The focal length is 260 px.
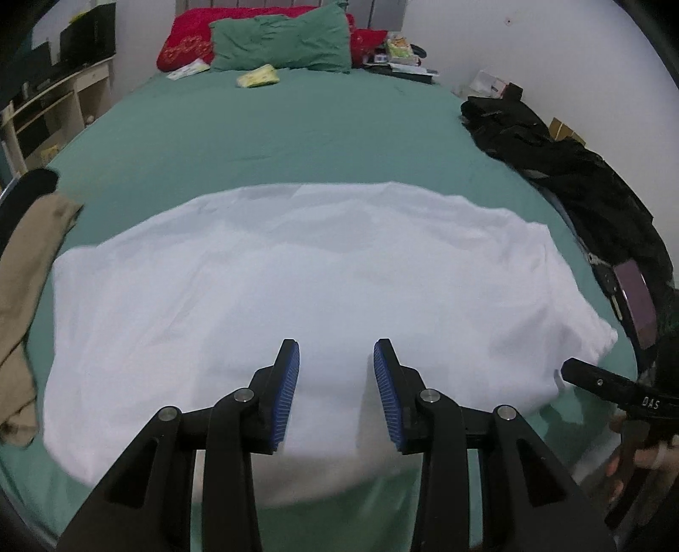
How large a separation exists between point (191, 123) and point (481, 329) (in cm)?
55.6

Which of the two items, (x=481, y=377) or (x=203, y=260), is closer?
(x=481, y=377)

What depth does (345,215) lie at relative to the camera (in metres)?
0.236

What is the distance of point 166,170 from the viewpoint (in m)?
0.287

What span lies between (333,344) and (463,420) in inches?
3.99

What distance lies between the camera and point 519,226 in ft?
0.870

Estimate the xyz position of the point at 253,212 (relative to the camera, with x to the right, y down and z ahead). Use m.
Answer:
(-0.076, -0.061, 0.233)

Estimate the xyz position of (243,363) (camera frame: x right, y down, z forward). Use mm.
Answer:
(-54, 51, 143)

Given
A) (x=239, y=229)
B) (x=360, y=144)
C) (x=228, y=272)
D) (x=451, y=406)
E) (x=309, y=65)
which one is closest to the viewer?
(x=451, y=406)

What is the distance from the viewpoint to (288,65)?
0.777 m

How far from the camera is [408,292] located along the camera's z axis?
0.604 feet

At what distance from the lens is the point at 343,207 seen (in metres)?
0.244

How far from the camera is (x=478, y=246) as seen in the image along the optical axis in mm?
227

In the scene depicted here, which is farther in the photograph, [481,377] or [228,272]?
[228,272]

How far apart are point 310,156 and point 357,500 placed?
14.62 inches

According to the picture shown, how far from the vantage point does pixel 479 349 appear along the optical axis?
6.14 inches

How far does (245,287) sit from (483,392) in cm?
17.6

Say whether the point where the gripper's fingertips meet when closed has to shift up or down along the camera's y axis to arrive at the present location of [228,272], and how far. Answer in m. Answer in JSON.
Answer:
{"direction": "up", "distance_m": 0.038}

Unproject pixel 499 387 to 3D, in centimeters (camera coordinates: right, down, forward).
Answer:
(11.1, 7.4, 13.9)

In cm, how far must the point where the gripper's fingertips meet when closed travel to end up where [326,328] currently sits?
3.3

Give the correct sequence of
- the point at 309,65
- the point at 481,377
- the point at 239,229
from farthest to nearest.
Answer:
the point at 309,65 > the point at 239,229 > the point at 481,377

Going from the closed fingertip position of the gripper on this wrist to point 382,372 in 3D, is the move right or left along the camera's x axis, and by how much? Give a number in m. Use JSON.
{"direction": "right", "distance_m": 0.020}

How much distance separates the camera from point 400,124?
0.469m

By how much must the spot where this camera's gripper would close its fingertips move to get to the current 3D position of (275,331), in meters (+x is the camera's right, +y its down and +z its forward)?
(-0.037, -0.001, 0.028)

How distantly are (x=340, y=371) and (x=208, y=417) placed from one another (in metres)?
0.089

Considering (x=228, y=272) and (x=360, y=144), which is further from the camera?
(x=360, y=144)

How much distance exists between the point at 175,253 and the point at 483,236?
29.5 cm
